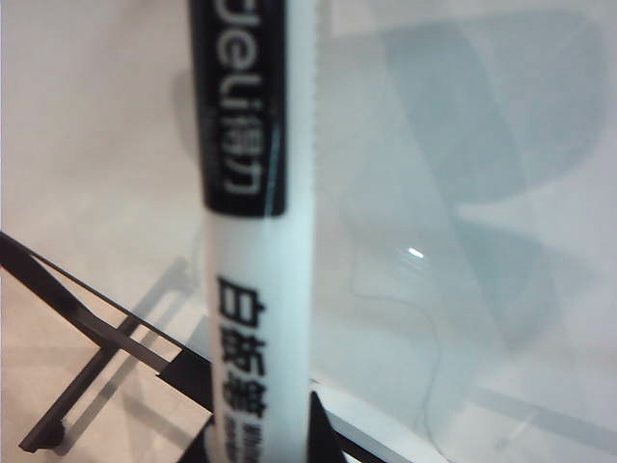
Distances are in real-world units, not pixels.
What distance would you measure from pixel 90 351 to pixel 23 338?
20.5cm

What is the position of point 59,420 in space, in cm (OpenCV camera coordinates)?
(-60.3, 44.9, 104.0)

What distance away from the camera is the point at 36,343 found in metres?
1.209

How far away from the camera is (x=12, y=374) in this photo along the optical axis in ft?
3.796

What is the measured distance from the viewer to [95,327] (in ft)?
2.805

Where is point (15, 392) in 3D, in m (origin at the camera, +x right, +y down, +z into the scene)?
(-0.767, 0.417, 1.128)

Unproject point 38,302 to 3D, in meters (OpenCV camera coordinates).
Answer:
(-0.794, 0.208, 1.268)

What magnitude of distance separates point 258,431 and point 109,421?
3.918 feet

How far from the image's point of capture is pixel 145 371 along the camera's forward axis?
1.134 metres

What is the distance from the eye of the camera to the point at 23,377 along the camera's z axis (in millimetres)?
1154

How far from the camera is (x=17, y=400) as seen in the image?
3.659 ft

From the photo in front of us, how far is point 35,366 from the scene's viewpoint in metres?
1.172

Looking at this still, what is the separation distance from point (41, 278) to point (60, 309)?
3.60 inches

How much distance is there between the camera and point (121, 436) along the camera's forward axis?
1.059 m

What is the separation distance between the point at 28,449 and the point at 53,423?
0.070 metres

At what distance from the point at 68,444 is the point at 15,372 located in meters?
0.269

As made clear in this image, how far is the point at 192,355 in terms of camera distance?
45.2 cm

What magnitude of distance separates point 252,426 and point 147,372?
1.180 meters
